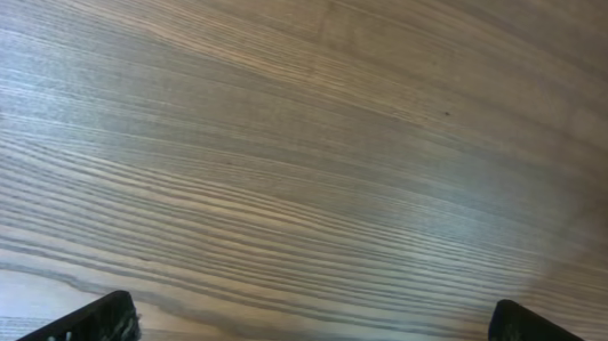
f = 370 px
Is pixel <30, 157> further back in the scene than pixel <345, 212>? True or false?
false
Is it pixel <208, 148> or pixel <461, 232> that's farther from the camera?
pixel <461, 232>
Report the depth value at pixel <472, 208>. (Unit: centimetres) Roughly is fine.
approximately 46 centimeters
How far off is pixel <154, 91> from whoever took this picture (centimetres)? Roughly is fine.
approximately 36 centimeters
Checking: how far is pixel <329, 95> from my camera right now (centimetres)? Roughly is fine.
approximately 41 centimeters
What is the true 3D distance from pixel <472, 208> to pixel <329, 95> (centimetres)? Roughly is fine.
approximately 23 centimeters
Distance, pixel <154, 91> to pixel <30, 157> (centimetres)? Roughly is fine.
approximately 12 centimeters
